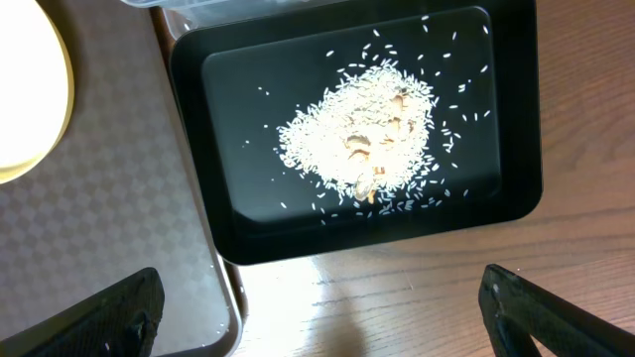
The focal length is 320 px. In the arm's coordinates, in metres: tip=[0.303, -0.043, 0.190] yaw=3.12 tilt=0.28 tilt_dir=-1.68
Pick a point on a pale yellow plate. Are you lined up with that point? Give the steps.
Pale yellow plate: at (36, 70)
Where the gripper would land: (310, 181)
Error right in the picture ≈ -0.233 m
Error up in the picture ≈ 0.094 m
Picture right, in the arm's axes = (cos(yaw), sin(yaw)) = (cos(3.12), sin(3.12)) = (-1.000, 0.022)
Picture up, in the arm's axes = (-sin(yaw), cos(yaw)) = (-0.022, -1.000)
Move = error right × picture right + error up × picture up = -0.233 × (-1.000, 0.022) + 0.094 × (-0.022, -1.000) = (0.231, -0.099) m
Goal = tip + move = (0.303, -0.043) + (0.231, -0.099) = (0.534, -0.142) m
Distance to move = √(0.231² + (-0.099)²) = 0.251 m
Lined up (within 0.02 m)? 0.251 ≥ 0.02, so no
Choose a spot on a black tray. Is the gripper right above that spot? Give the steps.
Black tray: at (232, 59)
Where the gripper would land: (310, 181)
Error right in the picture ≈ -0.066 m
Error up in the picture ≈ 0.106 m
Picture right, in the arm's axes = (cos(yaw), sin(yaw)) = (cos(3.12), sin(3.12)) = (-1.000, 0.022)
Picture up, in the arm's axes = (-sin(yaw), cos(yaw)) = (-0.022, -1.000)
Move = error right × picture right + error up × picture up = -0.066 × (-1.000, 0.022) + 0.106 × (-0.022, -1.000) = (0.064, -0.107) m
Goal = tip + move = (0.303, -0.043) + (0.064, -0.107) = (0.367, -0.150) m
Distance to move = √(0.064² + (-0.107)²) = 0.125 m
Lined up (within 0.02 m)? 0.125 ≥ 0.02, so no
